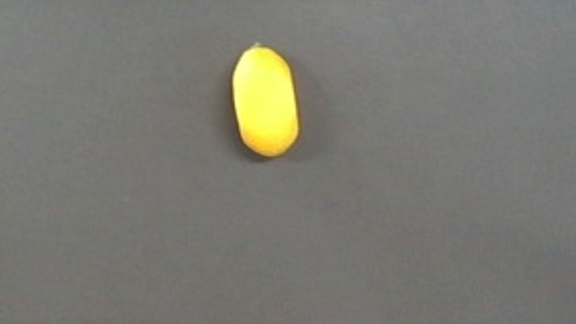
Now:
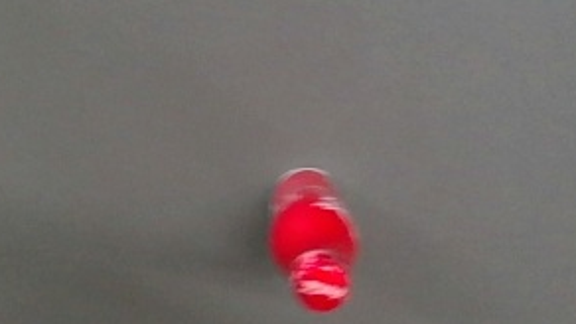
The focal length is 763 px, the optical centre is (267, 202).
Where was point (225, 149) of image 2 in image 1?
[570, 289]
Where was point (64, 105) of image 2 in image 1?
[432, 294]
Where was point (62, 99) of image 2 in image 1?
[429, 289]
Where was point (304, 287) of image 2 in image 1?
out of view
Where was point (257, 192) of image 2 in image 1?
out of view
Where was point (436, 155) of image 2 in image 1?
out of view
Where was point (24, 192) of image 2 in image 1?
out of view
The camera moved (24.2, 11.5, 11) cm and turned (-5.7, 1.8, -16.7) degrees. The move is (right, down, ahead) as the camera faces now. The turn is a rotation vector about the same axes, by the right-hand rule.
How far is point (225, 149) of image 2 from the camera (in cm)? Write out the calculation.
Same point in image 1: (570, 289)
Lens distortion: small
With the camera's turn undone = (570, 289) rotated by (5.7, -1.8, 16.7) degrees = (514, 291)
Disparity in x = 514 - 225 = 289 px
Pixels from centre = 514 - 267 = 247 px
Depth = (focal length · move right - pixels from centre · move ahead) / disparity = (763 · 24.2 - 247 · 11) / 289 = (18464.6 - 2717) / 289 = 15747.6 / 289 = 54.5 cm
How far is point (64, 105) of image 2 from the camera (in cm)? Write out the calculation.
Same point in image 1: (432, 294)
Lens distortion: small
With the camera's turn undone = (432, 294) rotated by (5.7, -1.8, 16.7) degrees = (384, 258)
Disparity in x = 384 - 64 = 320 px
Pixels from centre = 384 - 267 = 117 px
Depth = (focal length · move right - pixels from centre · move ahead) / disparity = (763 · 24.2 - 117 · 11) / 320 = (18464.6 - 1287) / 320 = 17177.6 / 320 = 53.7 cm
